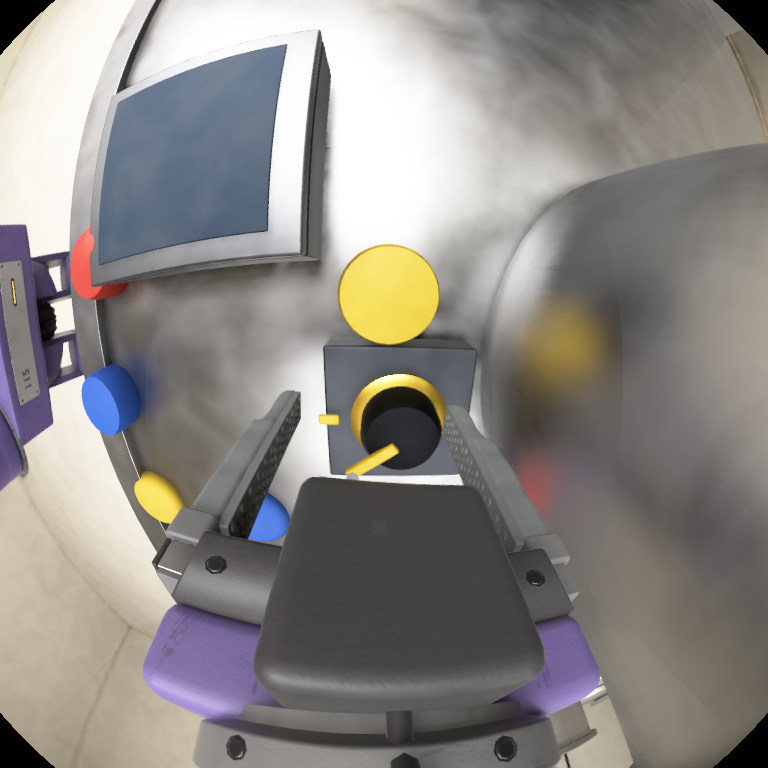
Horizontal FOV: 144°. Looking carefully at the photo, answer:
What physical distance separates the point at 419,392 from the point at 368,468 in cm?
6.3

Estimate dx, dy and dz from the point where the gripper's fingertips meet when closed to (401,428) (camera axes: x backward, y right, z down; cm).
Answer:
(-2.3, 1.7, 1.2)

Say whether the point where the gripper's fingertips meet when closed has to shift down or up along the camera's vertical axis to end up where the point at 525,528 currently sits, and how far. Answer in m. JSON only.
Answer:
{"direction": "down", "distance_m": 0.028}

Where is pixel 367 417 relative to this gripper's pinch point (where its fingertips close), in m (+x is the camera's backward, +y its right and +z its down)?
(-0.029, -0.005, 0.006)

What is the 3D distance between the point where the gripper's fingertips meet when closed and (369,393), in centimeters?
4.8

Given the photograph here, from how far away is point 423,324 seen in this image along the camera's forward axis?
0.648 feet

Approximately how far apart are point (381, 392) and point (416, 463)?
0.06m

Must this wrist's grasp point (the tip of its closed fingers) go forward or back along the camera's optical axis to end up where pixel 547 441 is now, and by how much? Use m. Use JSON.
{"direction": "back", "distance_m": 0.027}

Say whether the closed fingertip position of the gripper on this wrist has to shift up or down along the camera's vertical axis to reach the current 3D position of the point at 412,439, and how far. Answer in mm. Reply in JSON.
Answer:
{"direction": "down", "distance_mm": 20}

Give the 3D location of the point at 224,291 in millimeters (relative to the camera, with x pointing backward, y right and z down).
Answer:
(-218, -130, -75)

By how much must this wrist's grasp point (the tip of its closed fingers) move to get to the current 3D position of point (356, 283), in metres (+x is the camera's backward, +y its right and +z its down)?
(-0.018, -0.012, -0.079)

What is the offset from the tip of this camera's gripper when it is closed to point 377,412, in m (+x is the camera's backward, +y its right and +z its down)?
(-0.025, 0.002, 0.002)

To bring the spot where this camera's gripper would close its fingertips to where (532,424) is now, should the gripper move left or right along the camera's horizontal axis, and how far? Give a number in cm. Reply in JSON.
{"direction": "right", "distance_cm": 9.0}

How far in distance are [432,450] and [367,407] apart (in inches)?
2.09

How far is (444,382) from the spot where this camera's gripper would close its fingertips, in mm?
73

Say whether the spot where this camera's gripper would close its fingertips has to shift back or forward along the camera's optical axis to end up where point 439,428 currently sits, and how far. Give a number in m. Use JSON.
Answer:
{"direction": "forward", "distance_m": 0.031}

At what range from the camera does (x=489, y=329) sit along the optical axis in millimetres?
230

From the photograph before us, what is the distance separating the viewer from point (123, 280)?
157mm

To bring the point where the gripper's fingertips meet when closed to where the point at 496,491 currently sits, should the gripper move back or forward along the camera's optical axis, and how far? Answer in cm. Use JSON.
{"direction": "back", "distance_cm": 7.0}

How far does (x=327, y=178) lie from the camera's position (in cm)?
19.1
